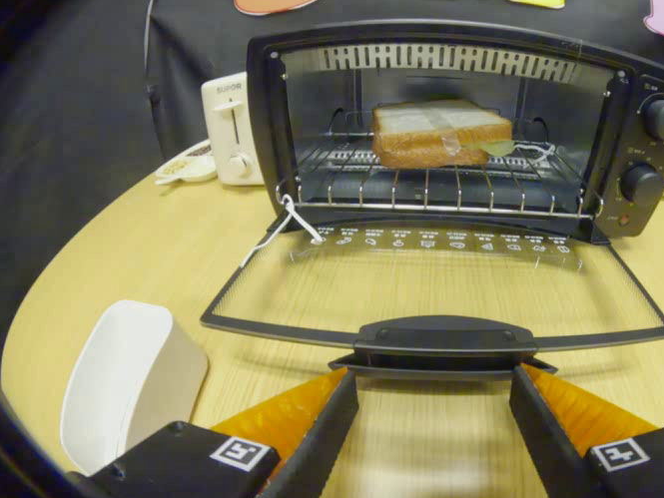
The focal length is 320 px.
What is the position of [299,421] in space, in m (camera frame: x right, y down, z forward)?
(-0.018, 0.070, 0.102)

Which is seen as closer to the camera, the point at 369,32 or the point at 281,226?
the point at 369,32

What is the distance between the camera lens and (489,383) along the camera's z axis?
0.463 ft

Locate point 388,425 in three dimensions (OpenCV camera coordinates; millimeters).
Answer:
(20, 100, 136)

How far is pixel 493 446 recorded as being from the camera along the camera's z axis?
11.0 centimetres

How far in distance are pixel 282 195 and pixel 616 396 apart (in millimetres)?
273

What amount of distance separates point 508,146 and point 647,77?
0.121 m

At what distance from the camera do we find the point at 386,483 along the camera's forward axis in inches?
4.27

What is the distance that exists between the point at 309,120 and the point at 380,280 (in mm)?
158

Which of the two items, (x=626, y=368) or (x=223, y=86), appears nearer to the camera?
(x=626, y=368)

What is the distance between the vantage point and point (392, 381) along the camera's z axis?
157 millimetres

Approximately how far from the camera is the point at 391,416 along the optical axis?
0.458ft

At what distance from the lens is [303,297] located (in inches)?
8.96

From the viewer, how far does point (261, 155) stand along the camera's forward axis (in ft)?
0.739

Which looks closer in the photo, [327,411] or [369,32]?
[327,411]

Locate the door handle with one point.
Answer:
[445, 340]

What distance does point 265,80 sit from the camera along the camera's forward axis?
7.28 inches

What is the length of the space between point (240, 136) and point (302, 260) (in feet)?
0.629

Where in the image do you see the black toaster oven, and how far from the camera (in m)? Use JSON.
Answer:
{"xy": [570, 50], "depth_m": 0.111}
